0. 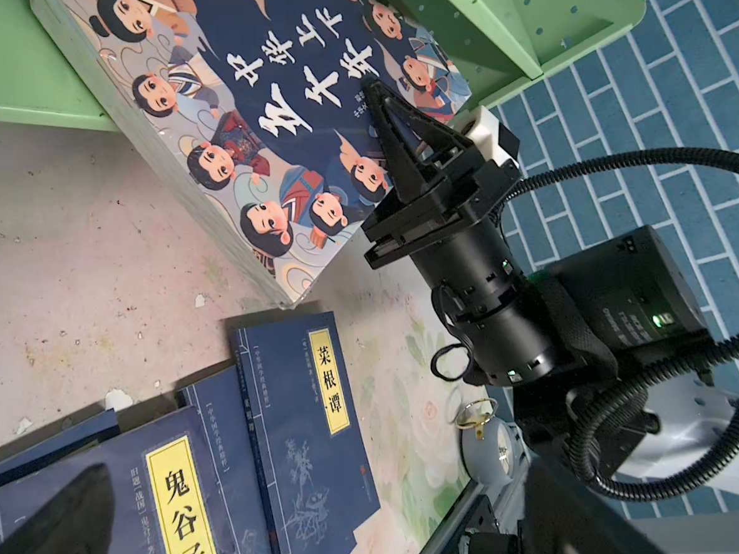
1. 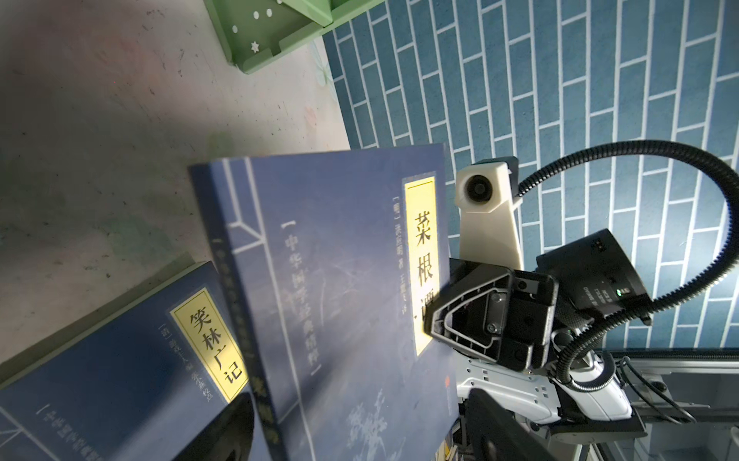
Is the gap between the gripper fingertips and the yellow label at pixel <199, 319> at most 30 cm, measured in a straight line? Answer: Yep.
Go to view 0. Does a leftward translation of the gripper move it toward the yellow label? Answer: Yep.
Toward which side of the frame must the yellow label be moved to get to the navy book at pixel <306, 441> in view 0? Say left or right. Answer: Right.
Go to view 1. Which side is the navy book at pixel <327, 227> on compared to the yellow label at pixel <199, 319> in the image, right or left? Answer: Right.
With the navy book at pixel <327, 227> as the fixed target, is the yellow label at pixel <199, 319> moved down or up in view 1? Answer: Up.
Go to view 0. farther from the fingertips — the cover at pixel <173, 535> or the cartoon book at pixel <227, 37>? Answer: The cover.
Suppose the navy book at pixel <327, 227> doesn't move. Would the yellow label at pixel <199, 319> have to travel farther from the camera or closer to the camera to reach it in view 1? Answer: Closer.
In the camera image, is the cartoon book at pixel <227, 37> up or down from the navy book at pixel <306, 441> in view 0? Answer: Up.
